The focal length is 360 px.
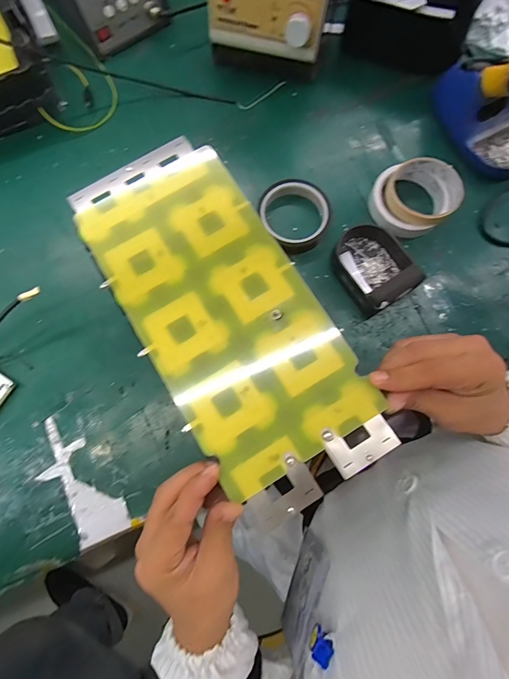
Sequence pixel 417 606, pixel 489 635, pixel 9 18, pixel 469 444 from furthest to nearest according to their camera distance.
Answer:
pixel 9 18 → pixel 469 444 → pixel 417 606 → pixel 489 635

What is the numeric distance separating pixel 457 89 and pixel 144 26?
0.430m

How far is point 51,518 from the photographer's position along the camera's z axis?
38.5 centimetres

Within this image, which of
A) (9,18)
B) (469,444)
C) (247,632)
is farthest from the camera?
(9,18)

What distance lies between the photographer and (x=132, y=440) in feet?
1.332

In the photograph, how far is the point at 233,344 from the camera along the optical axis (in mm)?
292

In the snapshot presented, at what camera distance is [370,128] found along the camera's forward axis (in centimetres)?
49.7

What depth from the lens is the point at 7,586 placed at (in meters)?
0.373

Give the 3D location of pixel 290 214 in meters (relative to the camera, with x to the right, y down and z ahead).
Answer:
(0.045, -0.161, 0.471)

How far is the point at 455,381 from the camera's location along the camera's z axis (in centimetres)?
27.2

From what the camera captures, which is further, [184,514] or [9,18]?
[9,18]

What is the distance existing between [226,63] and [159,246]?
1.227ft

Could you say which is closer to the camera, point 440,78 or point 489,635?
point 489,635

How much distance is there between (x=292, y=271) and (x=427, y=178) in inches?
11.22

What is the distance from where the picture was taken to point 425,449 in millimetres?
377

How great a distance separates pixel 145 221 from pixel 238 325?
0.124 meters

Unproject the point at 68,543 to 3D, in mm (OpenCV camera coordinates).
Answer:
(-198, 217, 380)

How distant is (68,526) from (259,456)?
26.0cm

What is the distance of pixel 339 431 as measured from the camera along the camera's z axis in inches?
10.87

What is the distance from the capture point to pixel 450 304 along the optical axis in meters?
0.447

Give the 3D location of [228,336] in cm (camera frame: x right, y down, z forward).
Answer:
(-2.1, -0.3, 29.3)

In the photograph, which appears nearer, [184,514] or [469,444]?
[184,514]

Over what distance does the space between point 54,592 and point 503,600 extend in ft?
3.700
